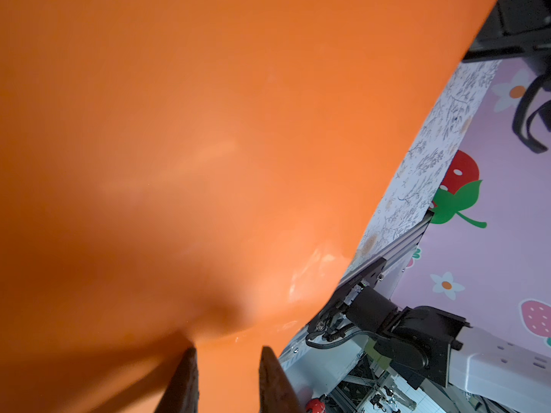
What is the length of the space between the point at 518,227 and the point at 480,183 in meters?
0.094

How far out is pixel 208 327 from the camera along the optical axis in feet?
0.317

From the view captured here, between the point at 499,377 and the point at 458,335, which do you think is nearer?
the point at 499,377

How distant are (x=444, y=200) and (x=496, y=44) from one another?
486mm

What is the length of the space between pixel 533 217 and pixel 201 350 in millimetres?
663

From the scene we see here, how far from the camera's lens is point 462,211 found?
2.044ft

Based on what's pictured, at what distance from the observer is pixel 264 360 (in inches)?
3.17

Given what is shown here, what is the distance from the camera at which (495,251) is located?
1.974 feet

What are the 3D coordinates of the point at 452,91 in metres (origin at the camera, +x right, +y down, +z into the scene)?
(0.221, -0.138, 0.381)

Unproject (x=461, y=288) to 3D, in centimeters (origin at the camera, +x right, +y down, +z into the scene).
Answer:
(41.0, 17.4, 66.0)

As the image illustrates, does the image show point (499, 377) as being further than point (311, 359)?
No

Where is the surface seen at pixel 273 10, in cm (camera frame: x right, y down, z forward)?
(-0.1, -3.4, 4.9)

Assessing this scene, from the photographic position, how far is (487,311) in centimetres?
63.6

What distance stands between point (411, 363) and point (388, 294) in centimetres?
39.1

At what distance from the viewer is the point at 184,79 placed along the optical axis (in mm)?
43

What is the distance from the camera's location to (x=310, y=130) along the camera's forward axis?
6.6 cm

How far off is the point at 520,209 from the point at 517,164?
0.078 m

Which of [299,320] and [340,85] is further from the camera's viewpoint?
[299,320]

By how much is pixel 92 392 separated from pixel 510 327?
0.782m

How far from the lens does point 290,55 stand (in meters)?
0.054

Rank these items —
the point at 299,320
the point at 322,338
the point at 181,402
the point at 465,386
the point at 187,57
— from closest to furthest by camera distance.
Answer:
the point at 187,57, the point at 181,402, the point at 299,320, the point at 465,386, the point at 322,338

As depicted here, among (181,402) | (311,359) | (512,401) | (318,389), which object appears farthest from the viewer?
(318,389)

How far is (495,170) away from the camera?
56.9 centimetres
